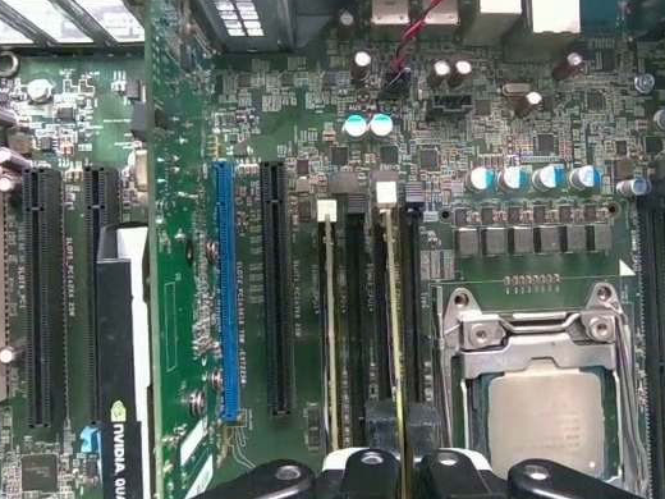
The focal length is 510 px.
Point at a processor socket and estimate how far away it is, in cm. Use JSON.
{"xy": [542, 407], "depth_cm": 18.5}
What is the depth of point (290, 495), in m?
0.098
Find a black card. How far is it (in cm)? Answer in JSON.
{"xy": [120, 364], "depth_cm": 11.5}
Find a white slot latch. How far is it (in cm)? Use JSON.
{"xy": [385, 190], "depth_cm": 17.2}
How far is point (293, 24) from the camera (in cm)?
18.3
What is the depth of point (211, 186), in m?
0.166
